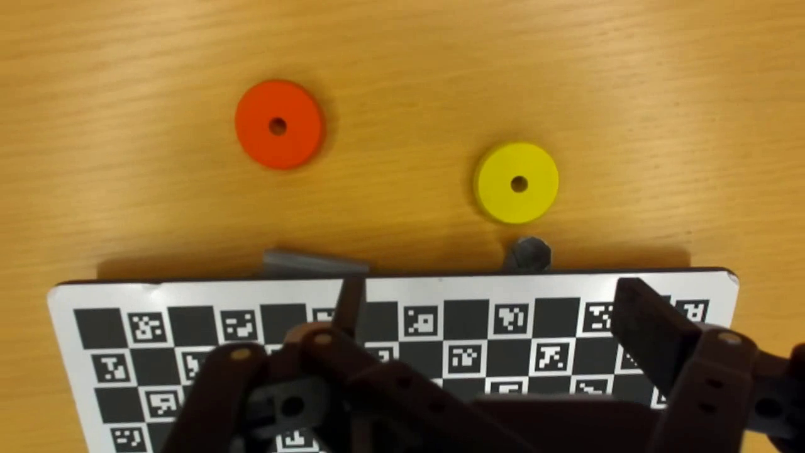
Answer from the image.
Query: Which way should I push the grey stub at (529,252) to get it closer to the orange disc at (278,114): left or right, from the camera's view?
Result: Left
Query: A tight bounding box around the orange disc at (278,114) must grow to also include the yellow disc at (516,173). Which side edge has to be pushed outward, the left or right one?
Result: Right
Query: Where would you grab the grey stub, its left or right side, to pull it out toward the nearest side edge of the image?
Result: Right
